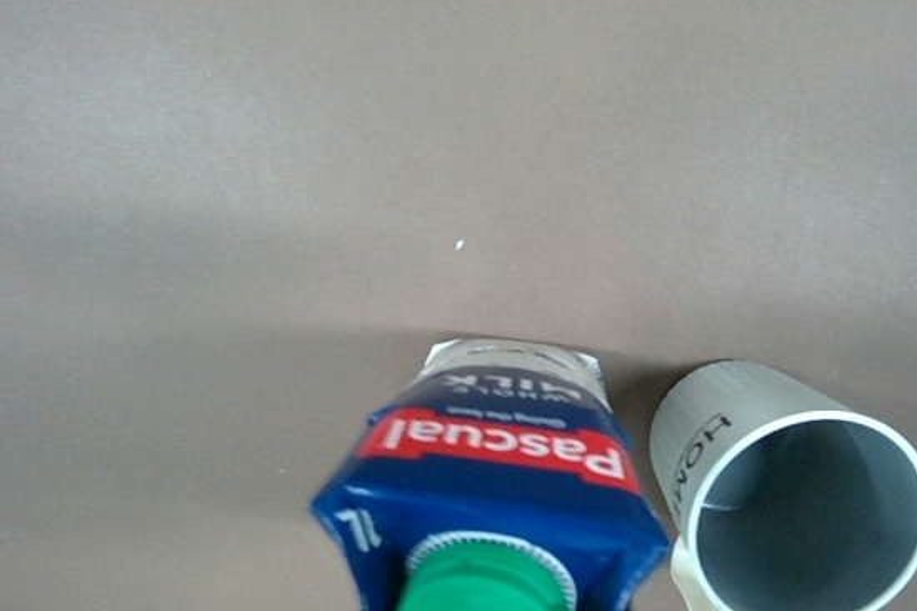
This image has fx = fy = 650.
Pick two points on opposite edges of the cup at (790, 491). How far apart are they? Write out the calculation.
True size ≈ 7.8 cm
Opposite edges: (677, 529), (916, 450)
Apparent size = sqrt((916 - 677)^2 + (529 - 450)^2) = 252 px
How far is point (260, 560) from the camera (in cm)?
32.1
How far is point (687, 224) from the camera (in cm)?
27.9
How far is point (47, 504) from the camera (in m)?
0.31
